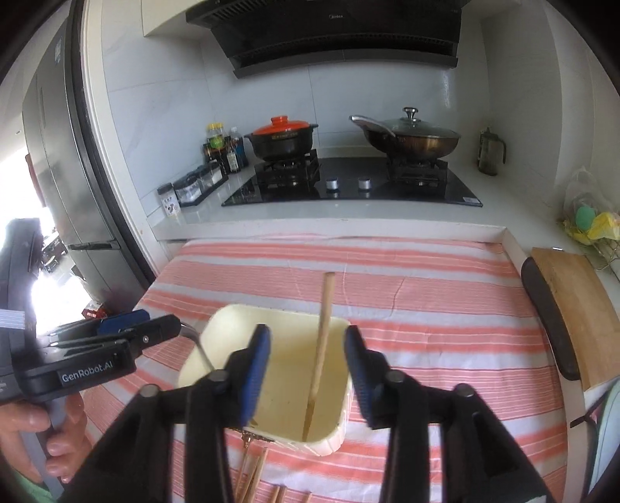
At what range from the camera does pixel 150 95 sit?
1.759 ft

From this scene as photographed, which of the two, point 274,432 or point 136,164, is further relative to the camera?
point 136,164

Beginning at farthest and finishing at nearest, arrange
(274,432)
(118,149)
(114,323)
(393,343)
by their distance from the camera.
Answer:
1. (118,149)
2. (393,343)
3. (274,432)
4. (114,323)

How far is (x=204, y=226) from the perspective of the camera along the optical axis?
620 mm

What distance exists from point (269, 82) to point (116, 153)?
69.3 cm

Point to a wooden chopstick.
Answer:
[321,341]

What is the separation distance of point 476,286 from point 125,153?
0.980m

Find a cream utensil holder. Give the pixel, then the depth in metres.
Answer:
(233, 325), 0.266 metres

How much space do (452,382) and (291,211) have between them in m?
0.502

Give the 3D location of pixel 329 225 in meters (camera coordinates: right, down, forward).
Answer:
(0.055, -0.096, 0.537)

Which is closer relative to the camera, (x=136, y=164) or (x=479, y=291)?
(x=479, y=291)

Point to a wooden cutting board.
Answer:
(570, 302)

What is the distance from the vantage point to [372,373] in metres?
0.087

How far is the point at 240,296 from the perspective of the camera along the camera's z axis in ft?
1.471

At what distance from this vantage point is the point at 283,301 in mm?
423

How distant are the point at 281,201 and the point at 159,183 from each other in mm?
466

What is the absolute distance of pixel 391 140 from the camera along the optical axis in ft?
1.786

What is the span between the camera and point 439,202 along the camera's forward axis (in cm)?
52.9

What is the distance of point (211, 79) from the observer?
795 millimetres

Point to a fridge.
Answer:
[50,155]

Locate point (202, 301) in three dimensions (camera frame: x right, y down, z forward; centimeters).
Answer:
(-21.1, 7.1, 45.0)
